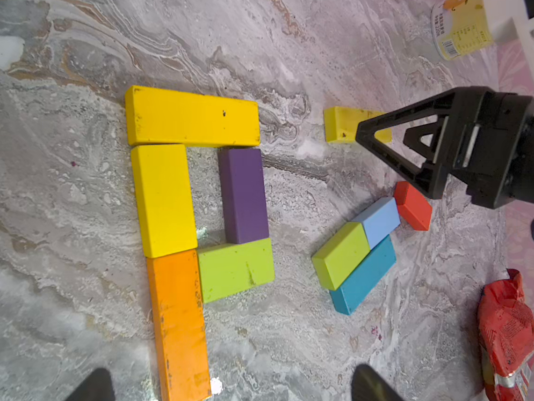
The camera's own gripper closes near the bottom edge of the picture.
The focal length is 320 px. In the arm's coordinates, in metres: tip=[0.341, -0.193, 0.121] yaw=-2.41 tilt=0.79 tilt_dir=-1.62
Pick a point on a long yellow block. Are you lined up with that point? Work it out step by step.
Long yellow block: at (169, 116)
Where the gripper would land if it went straight down: (125, 305)
Error right in the image ~ 0.020 m
Error up in the image ~ 0.104 m
Image right, in the arm's axes = (cos(yaw), sin(yaw)) = (cos(-2.41), sin(-2.41)) = (-0.744, -0.668)
Image up, in the arm's axes = (-sin(yaw), cos(yaw)) = (0.668, -0.744)
Move = error right * image right + error up * image up = 0.020 * (-0.744, -0.668) + 0.104 * (0.668, -0.744) = (0.055, -0.091) m
Goal = tip + move = (0.341, -0.193) + (0.055, -0.091) = (0.396, -0.284) m
Distance to move = sqrt(0.055**2 + (-0.091)**2) = 0.106 m
Lined up (within 0.02 m)? 0.106 >= 0.02, so no
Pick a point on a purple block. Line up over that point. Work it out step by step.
Purple block: at (241, 173)
Where the gripper would land if it went straight down: (125, 305)
Error right in the image ~ 0.072 m
Error up in the image ~ 0.076 m
Image right, in the arm's axes = (cos(yaw), sin(yaw)) = (cos(-2.41), sin(-2.41)) = (-0.744, -0.668)
Image up, in the arm's axes = (-sin(yaw), cos(yaw)) = (0.668, -0.744)
Move = error right * image right + error up * image up = 0.072 * (-0.744, -0.668) + 0.076 * (0.668, -0.744) = (-0.003, -0.105) m
Goal = tip + move = (0.341, -0.193) + (-0.003, -0.105) = (0.338, -0.298) m
Distance to move = sqrt((-0.003)**2 + (-0.105)**2) = 0.105 m
Lined up already (within 0.02 m)? 0.105 >= 0.02, so no
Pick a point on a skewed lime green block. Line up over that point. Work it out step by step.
Skewed lime green block: at (234, 266)
Where the gripper would land if it went straight down: (125, 305)
Error right in the image ~ 0.067 m
Error up in the image ~ 0.018 m
Image right, in the arm's axes = (cos(yaw), sin(yaw)) = (cos(-2.41), sin(-2.41)) = (-0.744, -0.668)
Image up, in the arm's axes = (-sin(yaw), cos(yaw)) = (0.668, -0.744)
Move = error right * image right + error up * image up = 0.067 * (-0.744, -0.668) + 0.018 * (0.668, -0.744) = (-0.038, -0.058) m
Goal = tip + move = (0.341, -0.193) + (-0.038, -0.058) = (0.303, -0.251) m
Distance to move = sqrt((-0.038)**2 + (-0.058)**2) = 0.069 m
Lined up already (within 0.02 m)? 0.069 >= 0.02, so no
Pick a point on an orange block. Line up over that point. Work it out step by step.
Orange block: at (178, 323)
Where the gripper would land if it went straight down: (125, 305)
Error right in the image ~ 0.027 m
Error up in the image ~ -0.011 m
Image right, in the arm's axes = (cos(yaw), sin(yaw)) = (cos(-2.41), sin(-2.41)) = (-0.744, -0.668)
Image up, in the arm's axes = (-sin(yaw), cos(yaw)) = (0.668, -0.744)
Move = error right * image right + error up * image up = 0.027 * (-0.744, -0.668) + (-0.011) * (0.668, -0.744) = (-0.027, -0.010) m
Goal = tip + move = (0.341, -0.193) + (-0.027, -0.010) = (0.314, -0.203) m
Distance to move = sqrt((-0.027)**2 + (-0.010)**2) = 0.029 m
Lined up already (within 0.02 m)? 0.029 >= 0.02, so no
